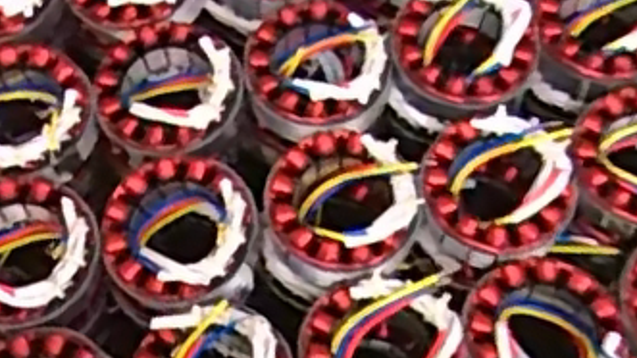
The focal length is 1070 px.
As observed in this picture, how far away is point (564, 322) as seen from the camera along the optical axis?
0.597 metres

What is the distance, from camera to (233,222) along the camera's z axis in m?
0.586

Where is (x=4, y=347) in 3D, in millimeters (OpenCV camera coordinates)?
(-167, 89, 573)

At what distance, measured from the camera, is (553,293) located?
1.955ft

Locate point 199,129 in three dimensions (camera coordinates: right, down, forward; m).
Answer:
(-0.068, -0.028, 0.612)

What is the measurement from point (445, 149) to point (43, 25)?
0.860ft

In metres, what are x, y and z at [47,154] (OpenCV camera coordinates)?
(-0.153, -0.014, 0.603)

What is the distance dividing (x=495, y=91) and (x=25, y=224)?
282 mm

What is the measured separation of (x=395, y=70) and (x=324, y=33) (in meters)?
0.050

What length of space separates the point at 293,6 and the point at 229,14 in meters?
0.051

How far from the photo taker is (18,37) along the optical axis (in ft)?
2.113

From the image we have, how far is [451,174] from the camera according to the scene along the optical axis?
2.031 feet

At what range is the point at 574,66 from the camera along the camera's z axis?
2.085ft

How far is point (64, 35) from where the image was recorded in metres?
0.692

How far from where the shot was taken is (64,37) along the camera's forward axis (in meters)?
0.690

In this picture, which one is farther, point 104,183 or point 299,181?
point 104,183

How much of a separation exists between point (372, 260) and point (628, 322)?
142 millimetres

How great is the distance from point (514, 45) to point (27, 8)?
0.953 feet

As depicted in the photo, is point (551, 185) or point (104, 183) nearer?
point (551, 185)

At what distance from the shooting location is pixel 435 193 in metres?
0.601
